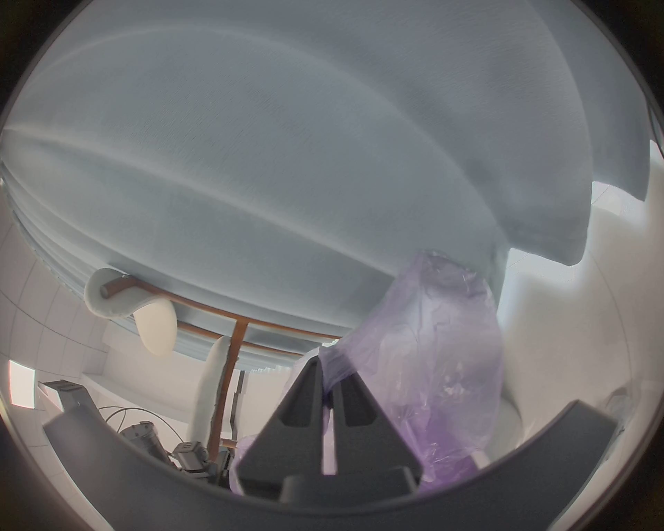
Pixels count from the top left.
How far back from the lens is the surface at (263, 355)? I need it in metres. 0.685 m
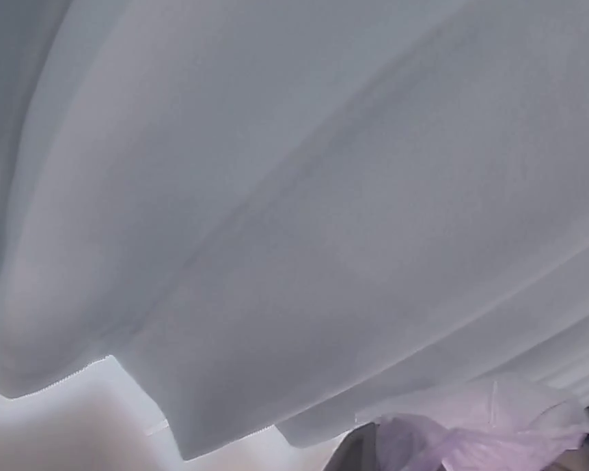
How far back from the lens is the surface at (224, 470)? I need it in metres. 0.424 m
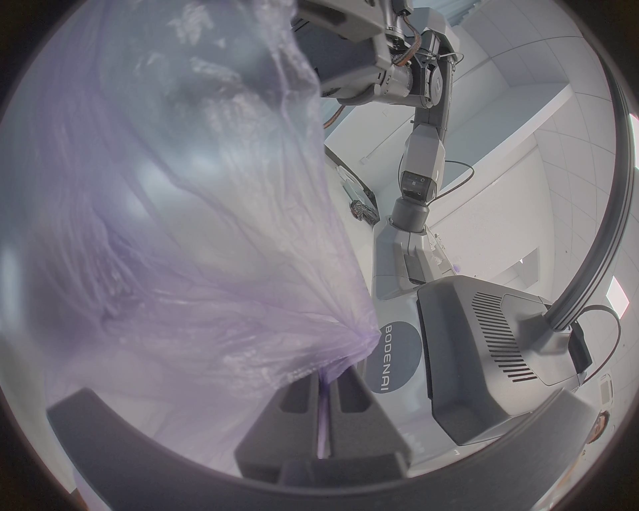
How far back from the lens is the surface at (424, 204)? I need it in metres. 0.327 m
